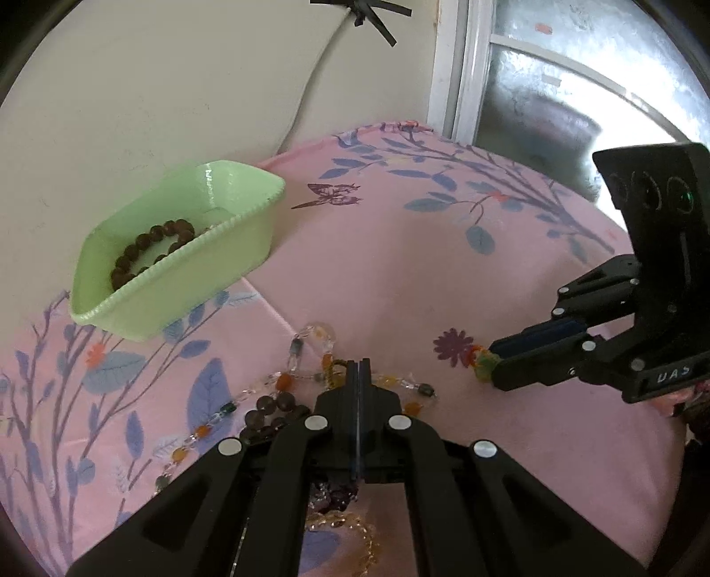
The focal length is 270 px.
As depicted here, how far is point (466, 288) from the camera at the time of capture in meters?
0.180

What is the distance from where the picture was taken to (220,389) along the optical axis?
130mm

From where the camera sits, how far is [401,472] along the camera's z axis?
67mm

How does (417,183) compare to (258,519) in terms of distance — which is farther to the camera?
(417,183)

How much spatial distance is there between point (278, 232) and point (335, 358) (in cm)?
13.2

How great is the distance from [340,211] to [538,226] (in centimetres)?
21.5

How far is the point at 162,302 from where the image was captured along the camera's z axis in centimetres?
13.9

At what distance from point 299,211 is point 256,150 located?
13.3 centimetres

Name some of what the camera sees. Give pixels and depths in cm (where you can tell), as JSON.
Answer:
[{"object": "dark bead bracelet", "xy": [151, 249]}, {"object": "window", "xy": [555, 89]}, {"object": "green tray", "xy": [249, 231], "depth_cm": 15.9}, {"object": "pale gold bracelet", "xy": [356, 525]}]

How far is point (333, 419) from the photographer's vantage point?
0.084m

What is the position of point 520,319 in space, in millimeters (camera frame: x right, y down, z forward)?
(112, 12, 162)

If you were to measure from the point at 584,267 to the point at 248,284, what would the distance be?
1.013 ft

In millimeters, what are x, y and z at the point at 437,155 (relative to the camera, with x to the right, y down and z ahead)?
(127, -229, 368)

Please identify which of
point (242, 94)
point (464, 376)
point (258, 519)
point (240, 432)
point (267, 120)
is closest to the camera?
point (258, 519)

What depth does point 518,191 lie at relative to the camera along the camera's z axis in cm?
29.7

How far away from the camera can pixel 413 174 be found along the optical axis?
12.11 inches

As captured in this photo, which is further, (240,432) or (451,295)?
(451,295)

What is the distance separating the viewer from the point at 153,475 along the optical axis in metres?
0.092
